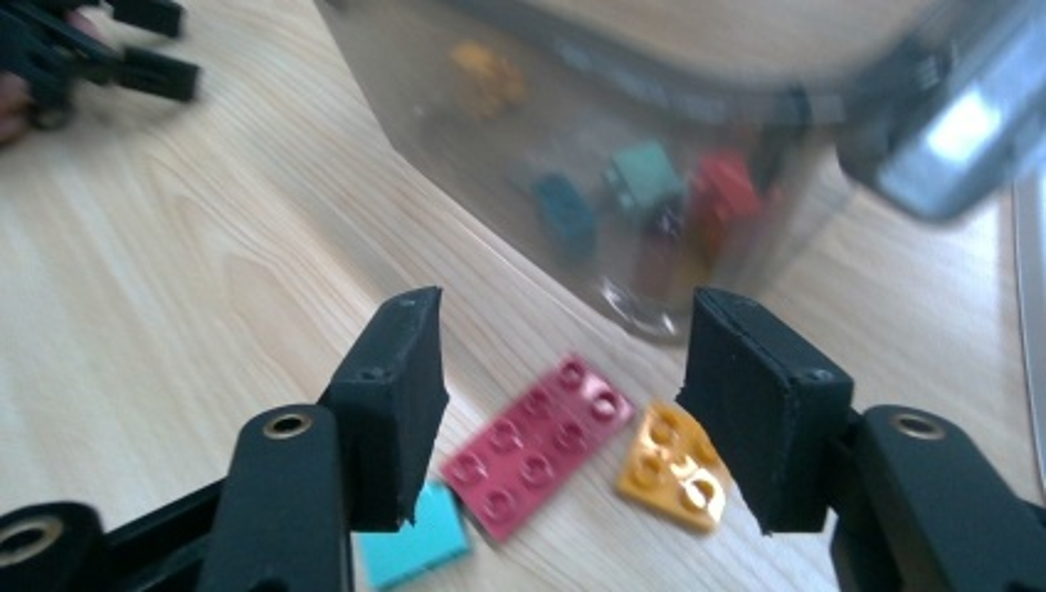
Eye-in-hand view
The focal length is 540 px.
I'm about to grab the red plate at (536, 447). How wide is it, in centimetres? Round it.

The red plate at (536, 447): about 3 centimetres.

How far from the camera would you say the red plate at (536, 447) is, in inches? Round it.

Its depth is about 7 inches.

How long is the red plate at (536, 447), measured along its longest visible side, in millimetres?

62 millimetres, roughly.

